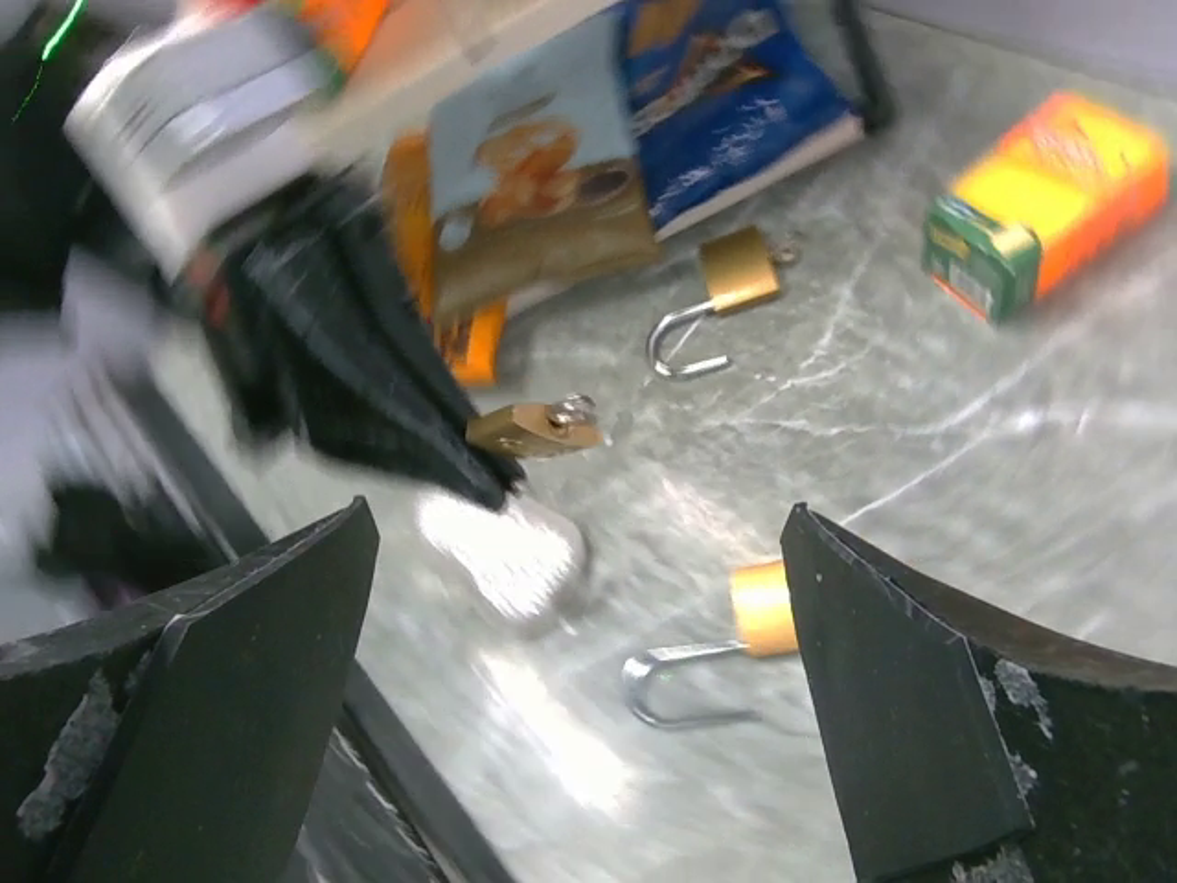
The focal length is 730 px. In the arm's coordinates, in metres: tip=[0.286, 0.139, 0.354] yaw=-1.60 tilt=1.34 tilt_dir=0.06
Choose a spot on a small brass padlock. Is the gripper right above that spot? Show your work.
Small brass padlock: pixel (521, 431)
Going straight down, the gripper lands at: (804, 696)
Error right in the picture ≈ -0.049 m
Error up in the picture ≈ 0.059 m
Picture right, in the arm's axes = (cos(yaw), sin(yaw)) = (cos(-1.60), sin(-1.60)) = (-0.029, -1.000)
Picture up, in the arm's axes = (-sin(yaw), cos(yaw)) = (1.000, -0.029)
Move = error right * picture right + error up * picture up = -0.049 * (-0.029, -1.000) + 0.059 * (1.000, -0.029) = (0.060, 0.047) m
Goal = tip + move = (0.286, 0.139) + (0.060, 0.047) = (0.346, 0.186) m
Length of the move = sqrt(0.060^2 + 0.047^2) = 0.076 m
Lined up (within 0.02 m)? 0.076 >= 0.02, so no
